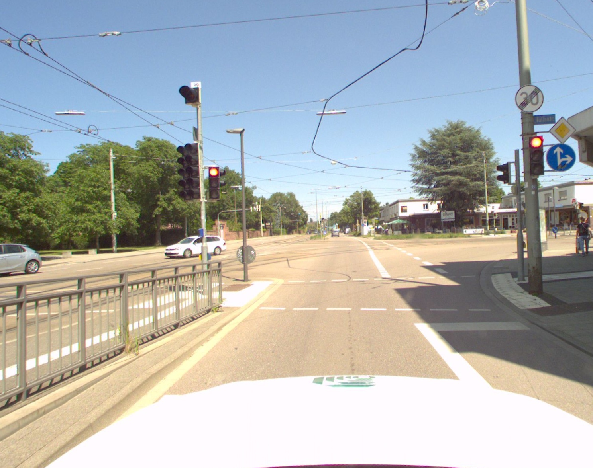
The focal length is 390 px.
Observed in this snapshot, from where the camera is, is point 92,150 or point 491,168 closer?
point 92,150

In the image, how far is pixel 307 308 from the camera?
7.89m

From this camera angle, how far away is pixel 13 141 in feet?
99.1

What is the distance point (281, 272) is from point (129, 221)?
31.7m

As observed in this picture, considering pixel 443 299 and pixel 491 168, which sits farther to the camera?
pixel 491 168

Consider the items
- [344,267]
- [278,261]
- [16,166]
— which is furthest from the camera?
[16,166]

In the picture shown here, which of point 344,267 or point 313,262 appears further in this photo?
point 313,262

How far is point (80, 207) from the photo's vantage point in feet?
131

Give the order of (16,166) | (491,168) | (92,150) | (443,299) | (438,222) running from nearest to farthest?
1. (443,299)
2. (16,166)
3. (92,150)
4. (491,168)
5. (438,222)

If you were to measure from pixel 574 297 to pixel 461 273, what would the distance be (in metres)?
4.81

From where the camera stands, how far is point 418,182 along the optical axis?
64113 mm

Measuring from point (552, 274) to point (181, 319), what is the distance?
9.65 metres

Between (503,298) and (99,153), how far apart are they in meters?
52.8

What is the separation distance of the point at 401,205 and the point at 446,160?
18.0m

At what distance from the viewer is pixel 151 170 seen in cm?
4850

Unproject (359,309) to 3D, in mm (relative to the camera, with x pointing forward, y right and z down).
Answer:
(7498, 1285, 1456)

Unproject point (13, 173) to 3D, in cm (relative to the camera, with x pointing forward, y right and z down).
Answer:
(2978, -1971, -422)

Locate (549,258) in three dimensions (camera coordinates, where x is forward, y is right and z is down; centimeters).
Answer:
(1413, 997, 97)

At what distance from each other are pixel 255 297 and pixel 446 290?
4578 millimetres

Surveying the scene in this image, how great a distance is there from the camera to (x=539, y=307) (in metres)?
6.67

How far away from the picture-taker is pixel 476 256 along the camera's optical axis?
18.0m

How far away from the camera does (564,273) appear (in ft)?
32.8

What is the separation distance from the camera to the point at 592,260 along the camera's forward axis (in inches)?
485
